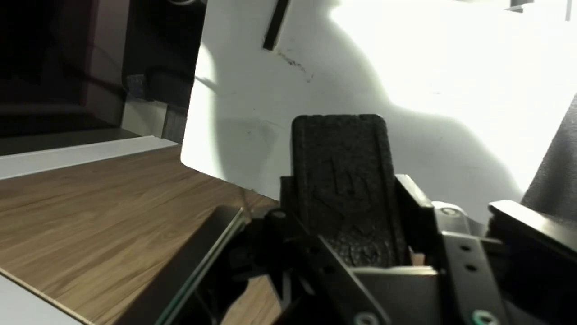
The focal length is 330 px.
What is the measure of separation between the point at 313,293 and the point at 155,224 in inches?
32.11

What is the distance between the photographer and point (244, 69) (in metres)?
0.32

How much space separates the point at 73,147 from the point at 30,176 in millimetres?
318

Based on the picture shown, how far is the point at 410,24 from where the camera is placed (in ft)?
0.88

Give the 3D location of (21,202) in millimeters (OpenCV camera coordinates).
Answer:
(-593, 90, 739)

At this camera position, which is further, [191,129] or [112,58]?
[112,58]

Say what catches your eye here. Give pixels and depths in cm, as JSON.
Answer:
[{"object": "duster", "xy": [340, 167], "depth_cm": 16.3}]

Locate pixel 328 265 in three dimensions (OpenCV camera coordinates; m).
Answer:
(0.011, 0.028, 0.090)

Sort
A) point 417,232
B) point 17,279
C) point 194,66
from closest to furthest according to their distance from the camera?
point 417,232, point 194,66, point 17,279

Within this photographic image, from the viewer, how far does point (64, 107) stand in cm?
148.9

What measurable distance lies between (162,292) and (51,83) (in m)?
1.75

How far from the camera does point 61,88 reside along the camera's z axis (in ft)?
4.94

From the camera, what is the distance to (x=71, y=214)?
2.461 ft

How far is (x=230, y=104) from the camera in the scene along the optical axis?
0.33 m

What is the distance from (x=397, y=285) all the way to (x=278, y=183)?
0.770 ft

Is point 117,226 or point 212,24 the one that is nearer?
point 212,24

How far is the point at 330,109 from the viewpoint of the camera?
0.975ft

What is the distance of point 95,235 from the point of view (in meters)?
0.70
